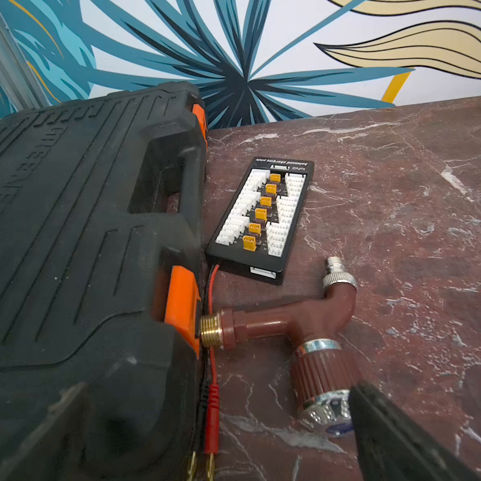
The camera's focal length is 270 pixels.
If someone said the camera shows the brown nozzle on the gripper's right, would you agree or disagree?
agree
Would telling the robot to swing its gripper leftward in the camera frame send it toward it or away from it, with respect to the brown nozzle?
away from it
